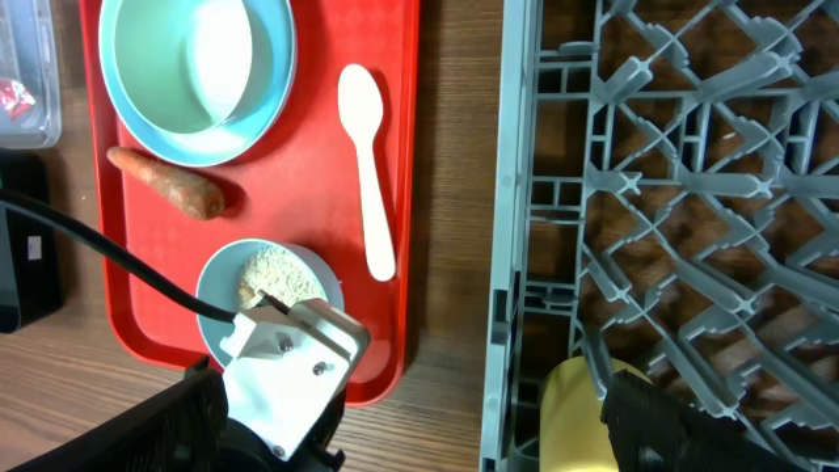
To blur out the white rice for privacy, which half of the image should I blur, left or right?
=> Left
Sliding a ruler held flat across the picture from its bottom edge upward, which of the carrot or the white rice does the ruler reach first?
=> The white rice
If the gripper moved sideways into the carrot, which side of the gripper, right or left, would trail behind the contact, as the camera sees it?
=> Right
